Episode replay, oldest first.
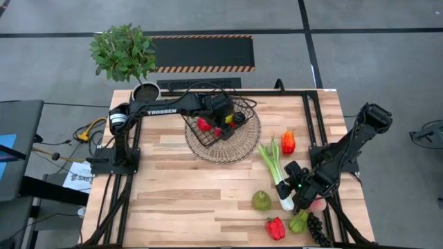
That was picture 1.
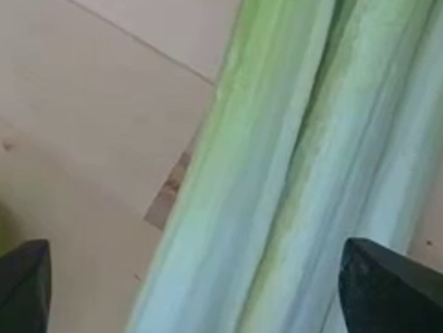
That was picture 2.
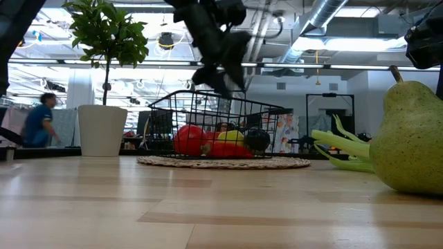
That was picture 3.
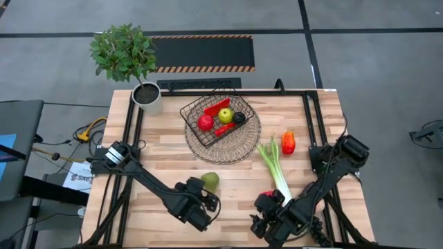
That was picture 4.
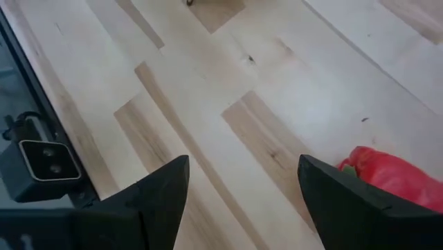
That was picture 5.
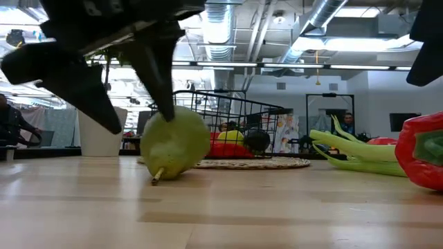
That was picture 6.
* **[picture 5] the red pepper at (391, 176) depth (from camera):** 128 millimetres
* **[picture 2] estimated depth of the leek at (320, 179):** 128 millimetres
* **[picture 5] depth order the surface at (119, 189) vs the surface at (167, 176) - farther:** the surface at (119, 189)
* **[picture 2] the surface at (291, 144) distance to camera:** 128 millimetres
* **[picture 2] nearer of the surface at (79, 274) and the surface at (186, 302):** the surface at (186, 302)
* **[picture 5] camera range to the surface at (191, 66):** 230 millimetres
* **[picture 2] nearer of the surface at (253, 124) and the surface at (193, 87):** the surface at (253, 124)
